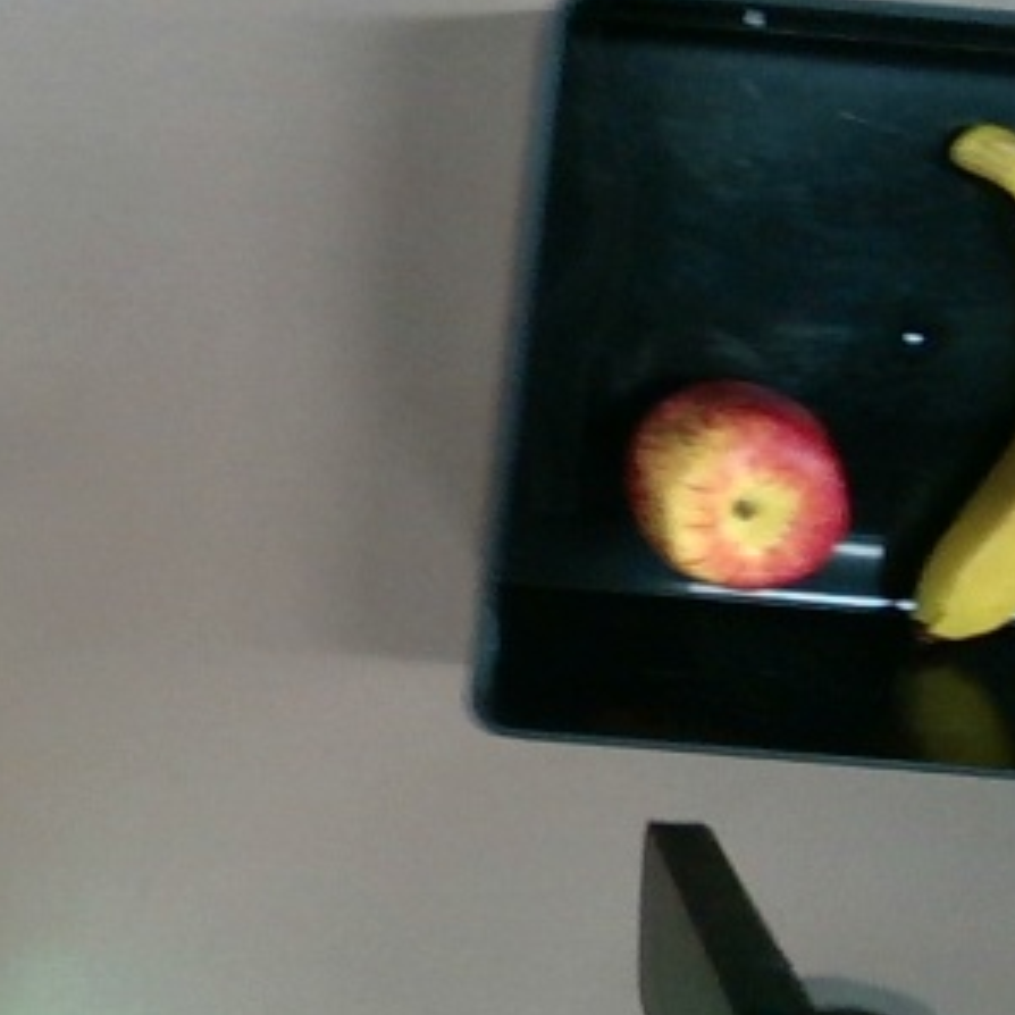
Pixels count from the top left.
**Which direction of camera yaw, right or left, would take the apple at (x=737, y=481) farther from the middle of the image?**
Left.

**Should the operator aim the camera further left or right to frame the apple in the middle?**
Right.

